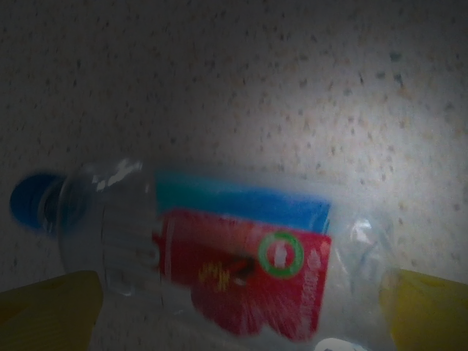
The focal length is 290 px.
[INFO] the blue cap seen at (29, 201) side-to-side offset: left by 9.7 centimetres
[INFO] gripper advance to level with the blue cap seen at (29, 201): 4.5 centimetres
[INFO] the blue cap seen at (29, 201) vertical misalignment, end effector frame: up by 0.4 centimetres
